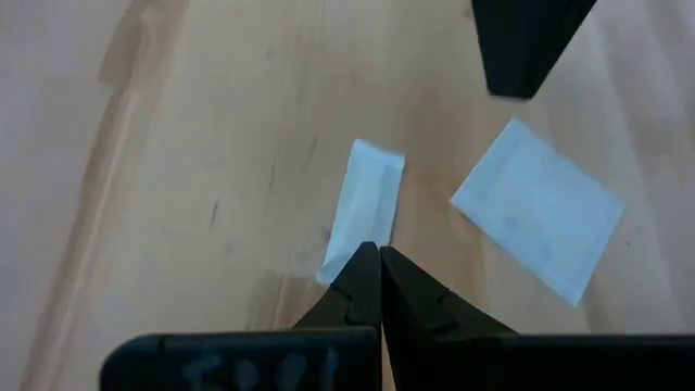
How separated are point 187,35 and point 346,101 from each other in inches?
2.83

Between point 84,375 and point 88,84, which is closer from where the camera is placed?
point 84,375

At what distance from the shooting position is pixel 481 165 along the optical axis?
15.4cm

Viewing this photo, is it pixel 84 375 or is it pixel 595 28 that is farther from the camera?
pixel 595 28

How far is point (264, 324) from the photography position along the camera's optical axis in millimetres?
113

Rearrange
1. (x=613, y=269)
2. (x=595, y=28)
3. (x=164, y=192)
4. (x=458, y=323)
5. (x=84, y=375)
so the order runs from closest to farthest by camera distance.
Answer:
(x=458, y=323) → (x=84, y=375) → (x=164, y=192) → (x=613, y=269) → (x=595, y=28)

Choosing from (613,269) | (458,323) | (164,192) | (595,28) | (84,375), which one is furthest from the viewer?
(595,28)

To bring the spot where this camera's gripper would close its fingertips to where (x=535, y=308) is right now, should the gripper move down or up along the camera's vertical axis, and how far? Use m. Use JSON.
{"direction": "down", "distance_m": 0.024}

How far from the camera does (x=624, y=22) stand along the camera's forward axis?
0.704ft

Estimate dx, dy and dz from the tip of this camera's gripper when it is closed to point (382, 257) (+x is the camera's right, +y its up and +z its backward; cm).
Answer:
(-0.1, 0.3, 1.4)

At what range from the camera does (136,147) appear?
12.5cm

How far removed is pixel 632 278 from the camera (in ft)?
0.489

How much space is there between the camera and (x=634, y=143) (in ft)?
0.585

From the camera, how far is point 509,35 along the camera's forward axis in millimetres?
101

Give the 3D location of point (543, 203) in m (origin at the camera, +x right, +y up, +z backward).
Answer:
(0.084, -0.002, -0.153)

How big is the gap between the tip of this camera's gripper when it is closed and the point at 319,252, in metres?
0.026

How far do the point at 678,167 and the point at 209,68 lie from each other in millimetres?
232

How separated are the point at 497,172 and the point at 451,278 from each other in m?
0.054

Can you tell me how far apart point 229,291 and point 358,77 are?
0.103m

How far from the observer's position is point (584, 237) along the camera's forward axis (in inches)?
5.96

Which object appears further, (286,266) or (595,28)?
(595,28)

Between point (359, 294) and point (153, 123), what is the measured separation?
0.105 metres

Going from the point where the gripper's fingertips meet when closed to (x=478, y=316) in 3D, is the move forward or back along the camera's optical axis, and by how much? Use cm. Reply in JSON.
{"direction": "back", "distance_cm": 4.5}

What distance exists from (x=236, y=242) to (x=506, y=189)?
0.113 m

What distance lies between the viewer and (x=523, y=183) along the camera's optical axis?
0.508 ft

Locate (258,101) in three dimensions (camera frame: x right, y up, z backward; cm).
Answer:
(-3.7, 3.9, -14.2)

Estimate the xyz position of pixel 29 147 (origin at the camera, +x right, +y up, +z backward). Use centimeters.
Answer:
(-10.8, 1.7, -11.7)
